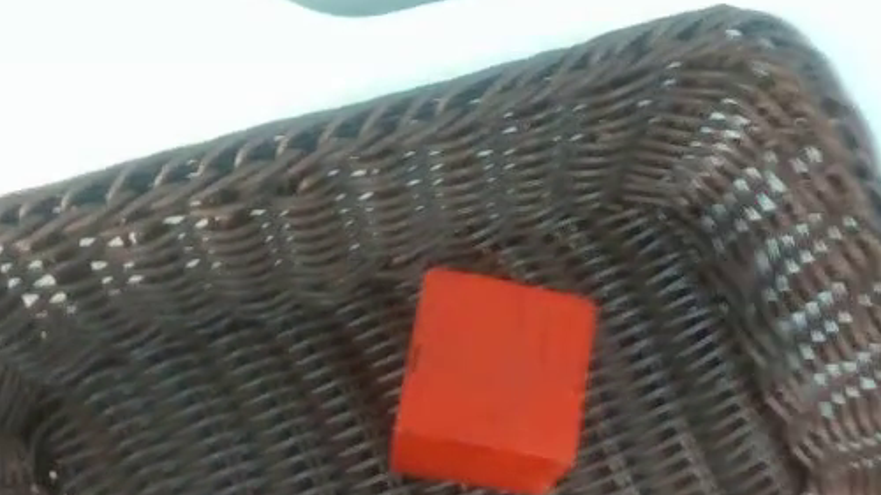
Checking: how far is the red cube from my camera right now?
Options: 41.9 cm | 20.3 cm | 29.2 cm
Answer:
29.2 cm
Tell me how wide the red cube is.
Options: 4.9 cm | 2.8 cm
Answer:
4.9 cm
